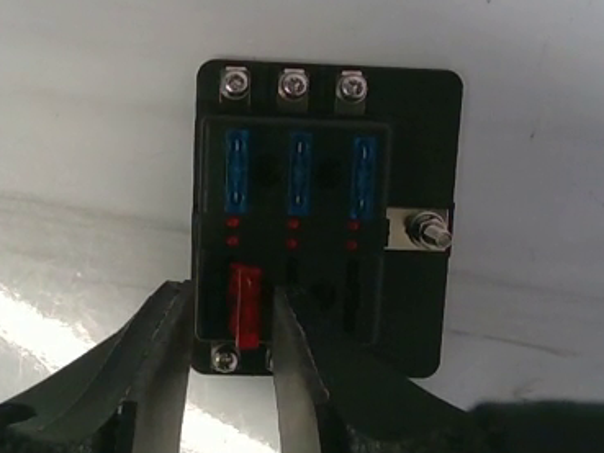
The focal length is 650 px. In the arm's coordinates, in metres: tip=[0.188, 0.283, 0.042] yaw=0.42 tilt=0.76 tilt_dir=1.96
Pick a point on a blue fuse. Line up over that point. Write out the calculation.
Blue fuse: pixel (236, 138)
Going straight down, the gripper lands at: (219, 286)
Gap right in the picture ≈ 0.004 m
Gap up in the picture ≈ 0.036 m
Picture right, in the arm's axes = (cos(yaw), sin(yaw)) = (cos(0.42), sin(0.42)) = (0.913, 0.408)
Picture up, in the arm's axes = (-sin(yaw), cos(yaw)) = (-0.408, 0.913)
Move = gap right * picture right + gap up * picture up = 0.004 * (0.913, 0.408) + 0.036 * (-0.408, 0.913) = (-0.011, 0.035) m
New position = tip + move = (0.188, 0.283) + (-0.011, 0.035) = (0.177, 0.318) m
Length of the move = sqrt((-0.011)^2 + 0.035^2) = 0.037 m
Lined up before moving (within 0.02 m)? 0.037 >= 0.02, so no
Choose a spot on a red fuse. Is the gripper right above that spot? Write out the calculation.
Red fuse: pixel (244, 277)
Going straight down, the gripper lands at: (219, 286)
Gap right in the picture ≈ 0.007 m
Gap up in the picture ≈ 0.003 m
Picture right, in the arm's axes = (cos(yaw), sin(yaw)) = (cos(0.42), sin(0.42)) = (0.913, 0.408)
Picture up, in the arm's axes = (-sin(yaw), cos(yaw)) = (-0.408, 0.913)
Move = gap right * picture right + gap up * picture up = 0.007 * (0.913, 0.408) + 0.003 * (-0.408, 0.913) = (0.005, 0.006) m
New position = tip + move = (0.188, 0.283) + (0.005, 0.006) = (0.193, 0.289) m
Length of the move = sqrt(0.005^2 + 0.006^2) = 0.008 m
Lined up (within 0.02 m)? 0.008 < 0.02, so yes
